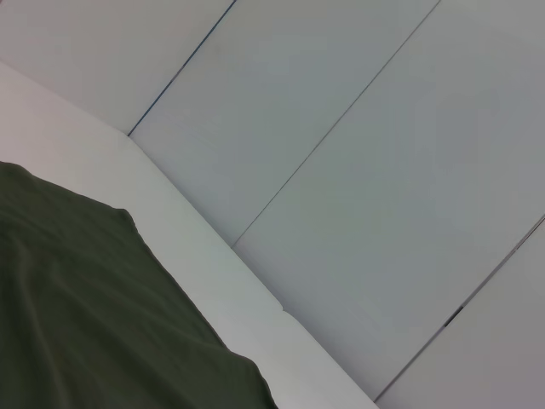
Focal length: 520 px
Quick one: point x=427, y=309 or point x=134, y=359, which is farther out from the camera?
I think point x=427, y=309.
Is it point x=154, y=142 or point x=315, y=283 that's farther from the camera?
Point x=154, y=142 is the farther one.
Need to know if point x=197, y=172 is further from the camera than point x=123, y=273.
Yes.
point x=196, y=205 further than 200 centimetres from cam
No.
